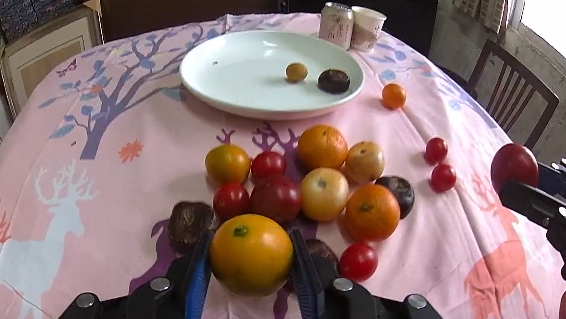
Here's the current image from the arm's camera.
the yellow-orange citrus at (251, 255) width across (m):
0.036
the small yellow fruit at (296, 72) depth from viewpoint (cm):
32.7
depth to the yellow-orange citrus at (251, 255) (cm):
9.5
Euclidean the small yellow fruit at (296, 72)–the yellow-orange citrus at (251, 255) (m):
0.297
